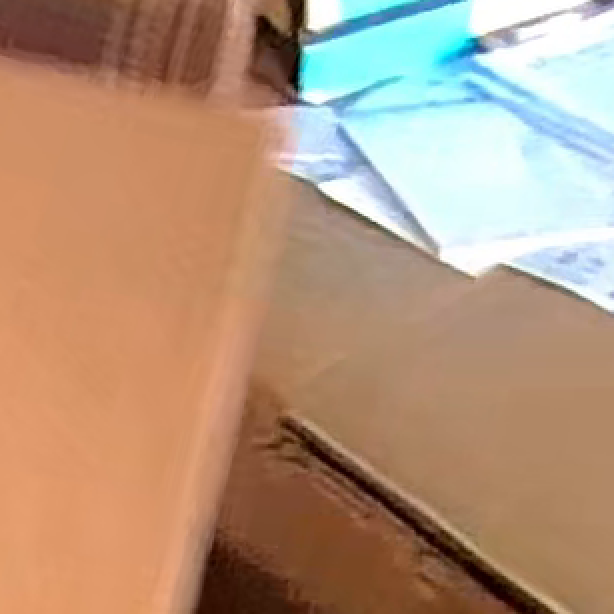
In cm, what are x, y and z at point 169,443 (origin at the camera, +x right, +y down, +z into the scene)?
(-4.1, 4.0, 38.3)

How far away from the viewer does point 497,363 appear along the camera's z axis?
1.889 ft

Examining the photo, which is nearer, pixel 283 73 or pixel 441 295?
pixel 441 295

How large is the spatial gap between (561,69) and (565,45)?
5.0 cm

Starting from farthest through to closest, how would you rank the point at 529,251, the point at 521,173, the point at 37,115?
the point at 521,173 → the point at 529,251 → the point at 37,115

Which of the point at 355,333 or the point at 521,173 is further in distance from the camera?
the point at 521,173

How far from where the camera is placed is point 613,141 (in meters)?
0.752

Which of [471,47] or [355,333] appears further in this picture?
[471,47]

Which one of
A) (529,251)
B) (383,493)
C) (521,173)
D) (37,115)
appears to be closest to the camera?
(37,115)

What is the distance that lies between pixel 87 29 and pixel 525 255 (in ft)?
0.822

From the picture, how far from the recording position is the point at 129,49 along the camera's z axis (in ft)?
1.588

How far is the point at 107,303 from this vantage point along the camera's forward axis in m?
0.391

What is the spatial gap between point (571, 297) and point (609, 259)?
59 mm

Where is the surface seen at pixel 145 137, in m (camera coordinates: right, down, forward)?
(-0.048, -0.050, 0.381)

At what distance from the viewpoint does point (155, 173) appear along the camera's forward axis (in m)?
0.384

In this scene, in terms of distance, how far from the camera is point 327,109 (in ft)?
2.454

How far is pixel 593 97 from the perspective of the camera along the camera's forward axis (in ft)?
2.609

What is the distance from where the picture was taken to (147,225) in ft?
1.270

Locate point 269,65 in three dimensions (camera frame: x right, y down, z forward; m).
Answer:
(-0.022, -0.138, 0.745)

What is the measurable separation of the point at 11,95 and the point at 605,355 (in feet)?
1.005

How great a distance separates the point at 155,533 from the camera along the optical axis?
377 mm

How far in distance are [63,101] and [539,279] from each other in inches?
12.06

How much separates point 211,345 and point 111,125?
0.071m
